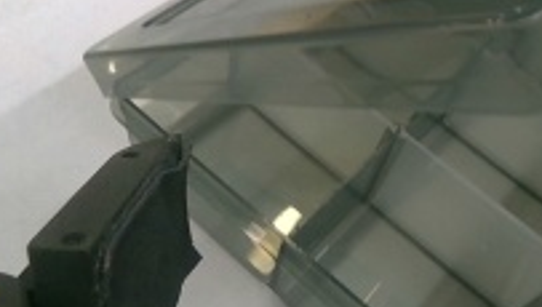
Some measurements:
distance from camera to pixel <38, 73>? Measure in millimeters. 212 millimeters from the camera.
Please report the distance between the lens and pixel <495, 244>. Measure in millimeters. 164 millimeters.
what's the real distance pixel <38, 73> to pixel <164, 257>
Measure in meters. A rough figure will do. Around 0.14 meters, point to point.
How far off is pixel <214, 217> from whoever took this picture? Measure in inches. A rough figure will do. Depth: 7 inches.
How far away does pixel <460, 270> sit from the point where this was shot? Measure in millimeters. That's 182 millimeters.
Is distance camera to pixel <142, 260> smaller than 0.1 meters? yes
